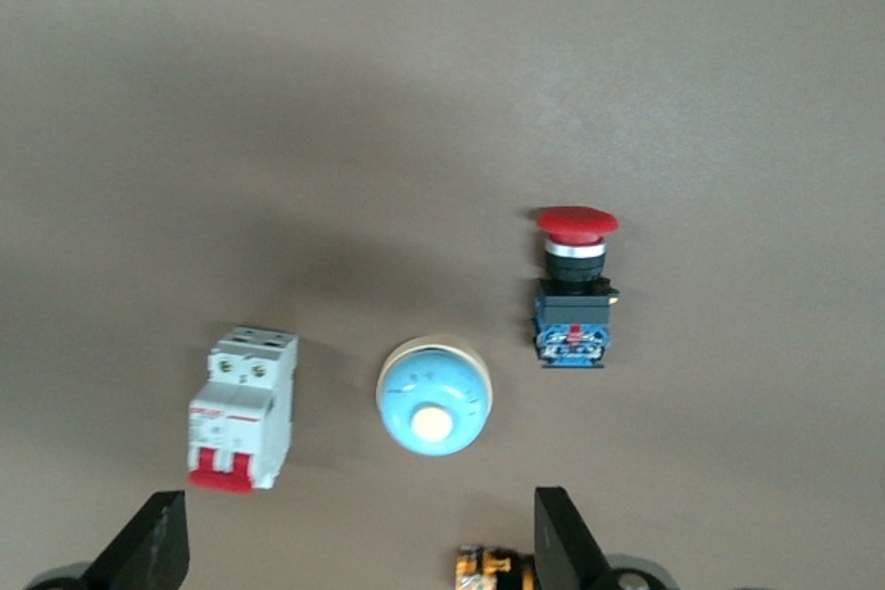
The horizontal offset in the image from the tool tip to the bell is 3.0 centimeters right.
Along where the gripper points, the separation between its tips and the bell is 13.9 centimeters.
